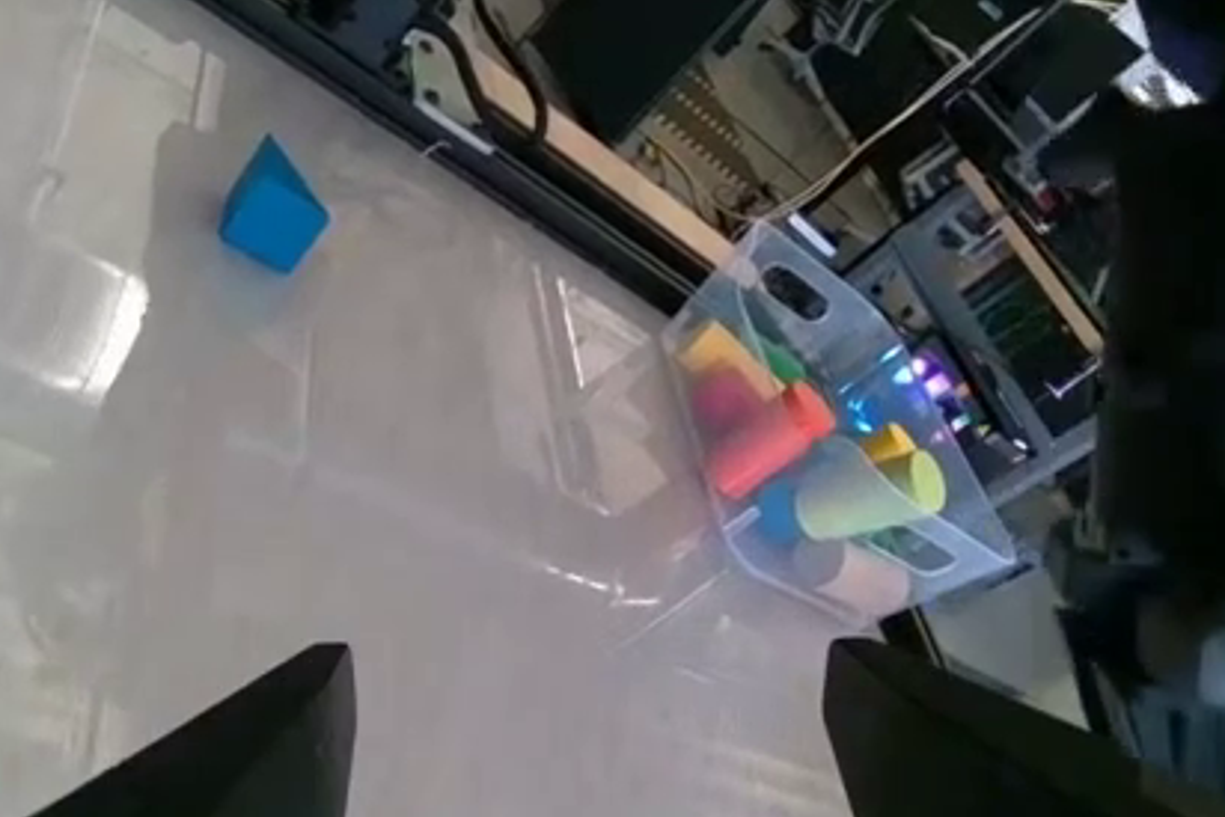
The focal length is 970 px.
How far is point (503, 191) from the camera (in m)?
0.52
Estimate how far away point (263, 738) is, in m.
0.08
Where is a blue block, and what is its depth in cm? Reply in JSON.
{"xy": [272, 215], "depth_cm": 33.7}
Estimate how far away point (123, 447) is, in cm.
26.4
